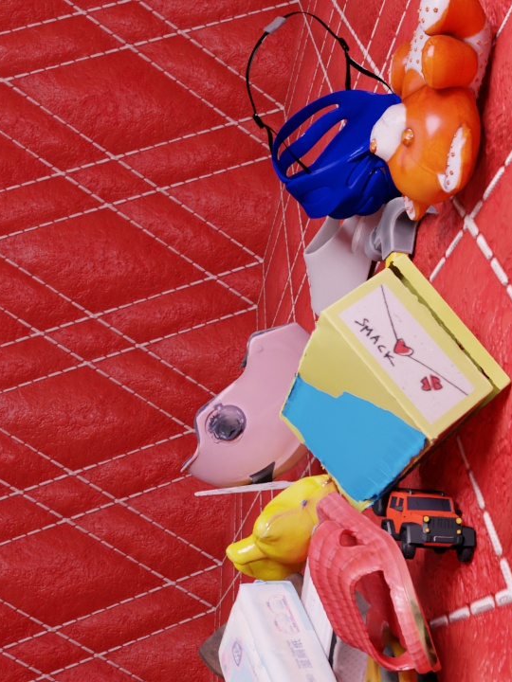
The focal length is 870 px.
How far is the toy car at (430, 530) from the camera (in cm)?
64.6
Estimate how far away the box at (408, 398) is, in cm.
67.3
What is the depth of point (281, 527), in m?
1.082
